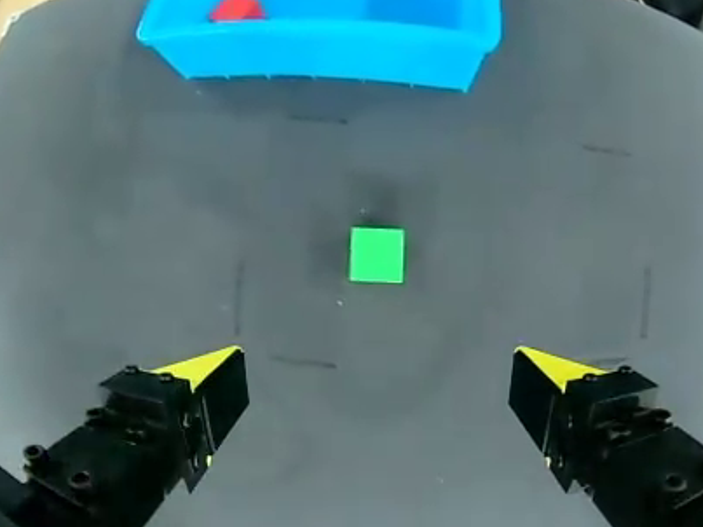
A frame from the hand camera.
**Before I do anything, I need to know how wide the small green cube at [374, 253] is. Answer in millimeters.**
30

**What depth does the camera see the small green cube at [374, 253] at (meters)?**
0.20

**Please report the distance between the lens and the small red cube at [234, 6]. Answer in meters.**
0.21

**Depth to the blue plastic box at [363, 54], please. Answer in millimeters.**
206

